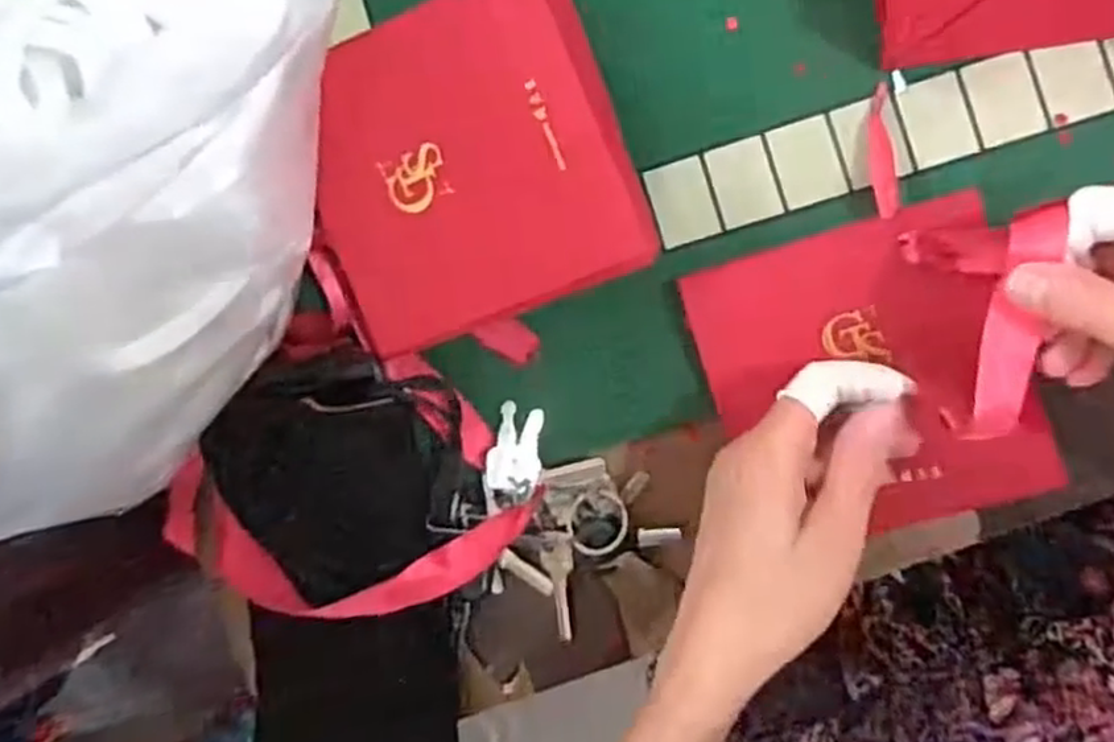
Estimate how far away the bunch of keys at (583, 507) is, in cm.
42.9
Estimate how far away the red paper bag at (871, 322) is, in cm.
39.3
